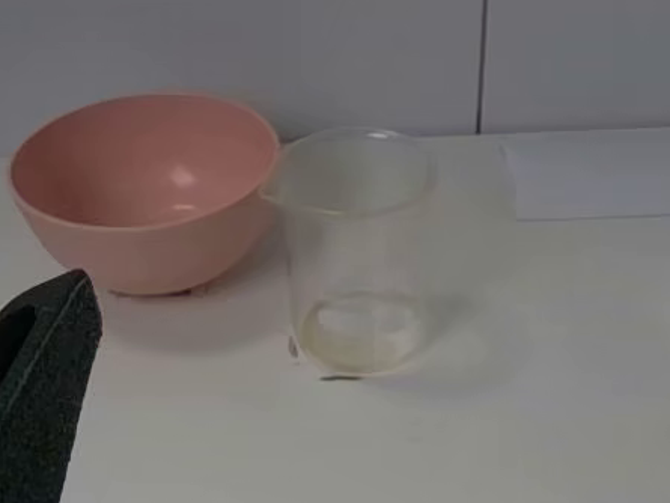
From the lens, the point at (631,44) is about 66.9 centimeters away.
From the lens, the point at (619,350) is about 50.0 centimeters away.
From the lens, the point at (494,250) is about 57.2 centimeters away.
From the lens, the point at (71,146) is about 58.5 centimeters away.
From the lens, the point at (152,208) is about 60.7 centimeters away.
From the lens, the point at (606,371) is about 48.9 centimeters away.
